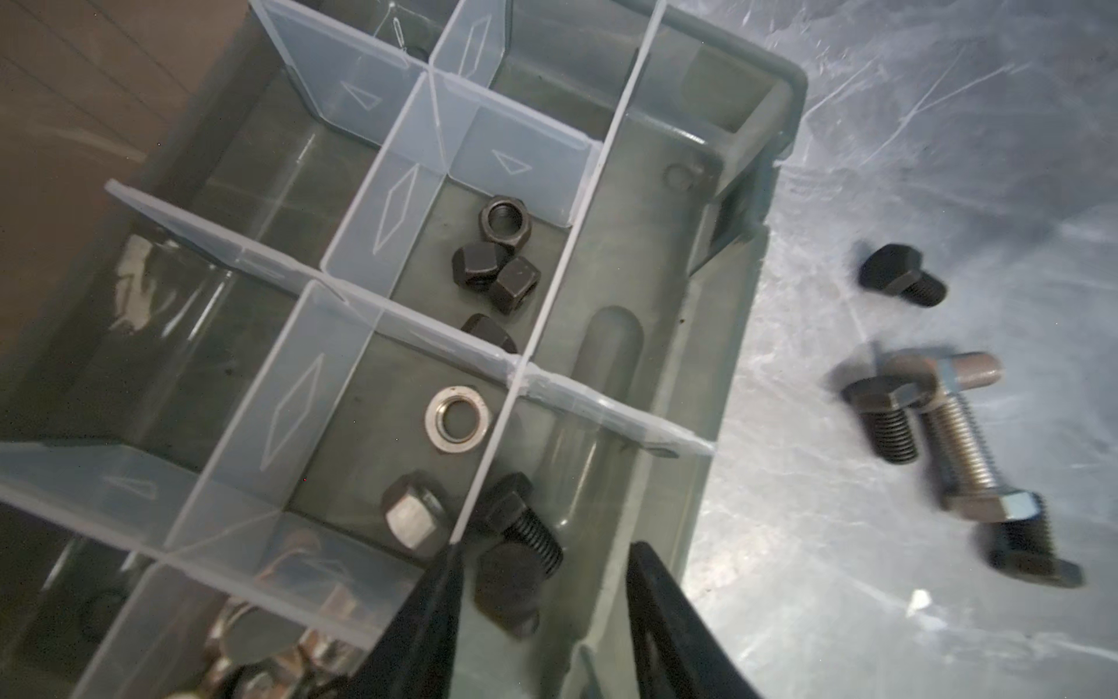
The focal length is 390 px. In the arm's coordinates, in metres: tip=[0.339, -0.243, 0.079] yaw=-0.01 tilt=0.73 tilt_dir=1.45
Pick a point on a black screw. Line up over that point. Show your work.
Black screw: pixel (879, 396)
Spot straight below the gripper: (528, 531)
Gap right in the picture ≈ 0.149 m
Gap up in the picture ≈ 0.045 m
Picture right, in the arm's axes = (cos(yaw), sin(yaw)) = (cos(-0.01), sin(-0.01)) = (1.000, -0.010)
Picture up, in the arm's axes = (-sin(yaw), cos(yaw)) = (0.010, 1.000)
Move = gap right · picture right + gap up · picture up = 0.149 · (1.000, -0.010) + 0.045 · (0.010, 1.000) = (0.149, 0.044) m
Goal = tip + move = (0.339, -0.243) + (0.149, 0.044) = (0.488, -0.199) m
Distance to move = √(0.149² + 0.044²) = 0.155 m
Lined up already (within 0.02 m)? 0.155 ≥ 0.02, so no
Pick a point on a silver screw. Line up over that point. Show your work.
Silver screw: pixel (984, 498)
Spot straight below the gripper: (528, 531)
Gap right in the picture ≈ 0.191 m
Gap up in the picture ≈ 0.007 m
Picture right, in the arm's axes = (cos(yaw), sin(yaw)) = (cos(-0.01), sin(-0.01)) = (1.000, -0.010)
Picture up, in the arm's axes = (-sin(yaw), cos(yaw)) = (0.010, 1.000)
Move = gap right · picture right + gap up · picture up = 0.191 · (1.000, -0.010) + 0.007 · (0.010, 1.000) = (0.191, 0.005) m
Goal = tip + move = (0.339, -0.243) + (0.191, 0.005) = (0.530, -0.238) m
Distance to move = √(0.191² + 0.005²) = 0.191 m
Lined up already (within 0.02 m)? 0.191 ≥ 0.02, so no
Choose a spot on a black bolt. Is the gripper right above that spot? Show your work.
Black bolt: pixel (891, 272)
Spot straight below the gripper: (528, 531)
Gap right in the picture ≈ 0.168 m
Gap up in the picture ≈ 0.100 m
Picture right, in the arm's axes = (cos(yaw), sin(yaw)) = (cos(-0.01), sin(-0.01)) = (1.000, -0.010)
Picture up, in the arm's axes = (-sin(yaw), cos(yaw)) = (0.010, 1.000)
Move = gap right · picture right + gap up · picture up = 0.168 · (1.000, -0.010) + 0.100 · (0.010, 1.000) = (0.169, 0.098) m
Goal = tip + move = (0.339, -0.243) + (0.169, 0.098) = (0.508, -0.145) m
Distance to move = √(0.169² + 0.098²) = 0.195 m
Lined up (within 0.02 m)? 0.195 ≥ 0.02, so no
